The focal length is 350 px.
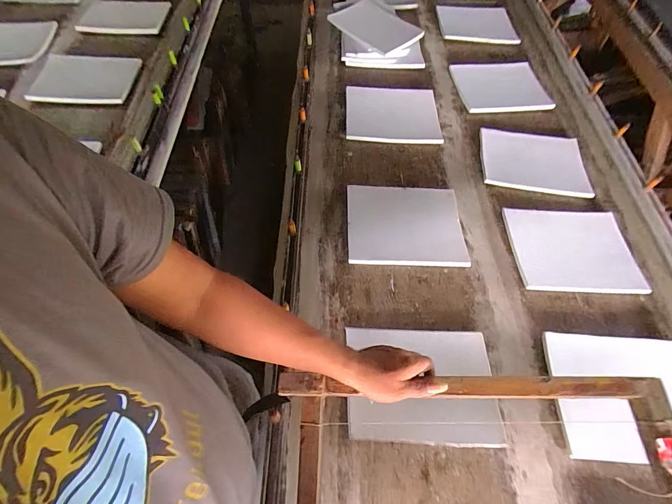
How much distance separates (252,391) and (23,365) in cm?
43.4

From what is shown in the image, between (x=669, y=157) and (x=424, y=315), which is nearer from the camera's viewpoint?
(x=424, y=315)

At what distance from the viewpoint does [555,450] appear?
1.952 feet

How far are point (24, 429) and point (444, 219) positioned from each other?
0.778m

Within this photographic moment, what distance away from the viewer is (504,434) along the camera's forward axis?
60.3cm

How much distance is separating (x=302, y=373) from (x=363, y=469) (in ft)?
0.706

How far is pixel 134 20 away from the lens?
3.659 ft

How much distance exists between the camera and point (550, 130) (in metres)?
0.995

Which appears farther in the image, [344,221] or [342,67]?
[342,67]

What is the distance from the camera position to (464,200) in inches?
34.17

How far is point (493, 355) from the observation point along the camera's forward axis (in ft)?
2.243

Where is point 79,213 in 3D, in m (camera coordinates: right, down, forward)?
(-0.198, -0.030, 0.268)

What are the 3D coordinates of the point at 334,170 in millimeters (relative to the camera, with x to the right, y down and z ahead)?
(-4, -209, 895)

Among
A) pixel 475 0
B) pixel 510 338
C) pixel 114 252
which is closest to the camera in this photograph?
pixel 114 252

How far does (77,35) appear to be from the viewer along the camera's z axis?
104.6cm

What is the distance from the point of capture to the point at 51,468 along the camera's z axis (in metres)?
0.224

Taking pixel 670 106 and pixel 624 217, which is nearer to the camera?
pixel 624 217

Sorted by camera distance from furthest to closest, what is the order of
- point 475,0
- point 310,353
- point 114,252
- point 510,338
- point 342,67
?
point 475,0 > point 342,67 > point 510,338 > point 310,353 > point 114,252

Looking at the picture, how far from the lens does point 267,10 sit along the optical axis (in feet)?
6.690

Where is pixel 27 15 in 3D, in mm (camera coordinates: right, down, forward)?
(-956, -732, 1075)

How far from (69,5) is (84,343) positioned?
4.550ft

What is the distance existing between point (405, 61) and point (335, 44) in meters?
0.254

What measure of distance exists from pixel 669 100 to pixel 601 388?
4.106 feet
